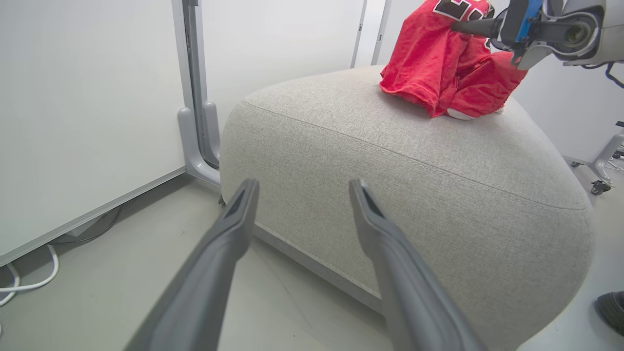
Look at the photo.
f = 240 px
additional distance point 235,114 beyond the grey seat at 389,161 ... 0.127 m.
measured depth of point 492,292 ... 0.261 m.
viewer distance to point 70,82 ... 0.385 m.
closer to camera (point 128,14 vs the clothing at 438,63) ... The clothing at 438,63.
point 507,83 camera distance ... 0.305 m.
